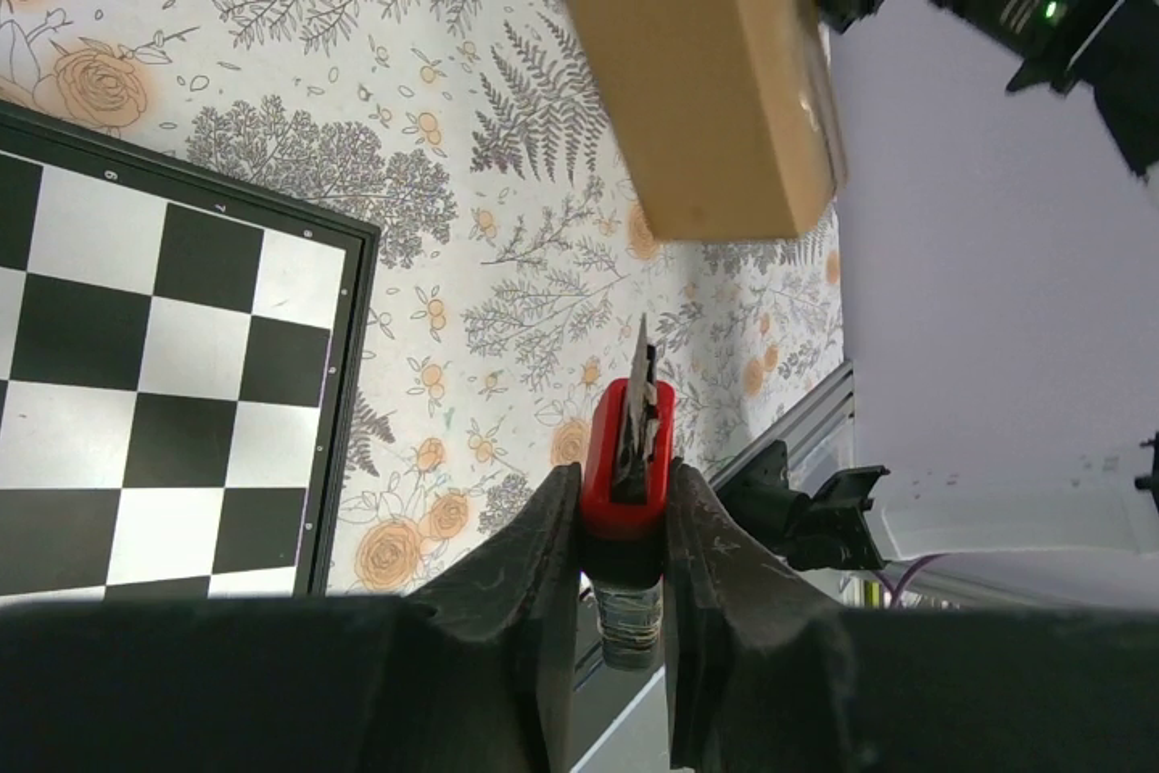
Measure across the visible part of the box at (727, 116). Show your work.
Real span ≈ 15.3 cm
Opposite edges: (612, 122), (835, 111)
Apparent span = √((835 − 612)² + (122 − 111)²) = 223 px
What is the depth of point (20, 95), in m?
0.23
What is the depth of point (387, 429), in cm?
36.1
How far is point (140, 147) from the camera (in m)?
0.24
